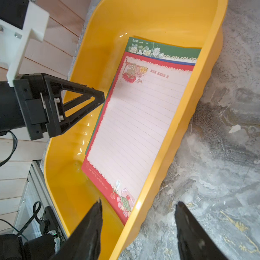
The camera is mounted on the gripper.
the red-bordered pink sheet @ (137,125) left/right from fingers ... left: 5 millimetres
